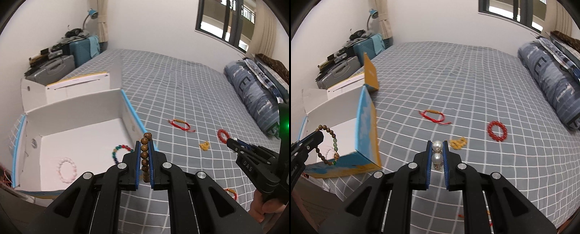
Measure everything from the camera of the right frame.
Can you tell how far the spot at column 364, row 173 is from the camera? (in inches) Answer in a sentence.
The distance from the camera to the spot at column 364, row 173 is 8.7 inches.
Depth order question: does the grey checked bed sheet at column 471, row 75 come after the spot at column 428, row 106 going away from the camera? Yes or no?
Yes
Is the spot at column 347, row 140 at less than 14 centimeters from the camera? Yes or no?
No
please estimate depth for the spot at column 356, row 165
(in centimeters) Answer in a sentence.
From the viewpoint of this photo, the spot at column 356, row 165 is 18.1 centimeters away.
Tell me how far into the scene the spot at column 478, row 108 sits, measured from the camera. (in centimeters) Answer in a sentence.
Relative to the camera, the spot at column 478, row 108 sits at a depth of 38.9 centimeters.
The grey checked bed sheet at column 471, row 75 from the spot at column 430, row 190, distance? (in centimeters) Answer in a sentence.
The real-world distance between the grey checked bed sheet at column 471, row 75 and the spot at column 430, row 190 is approximately 58.6 centimeters.
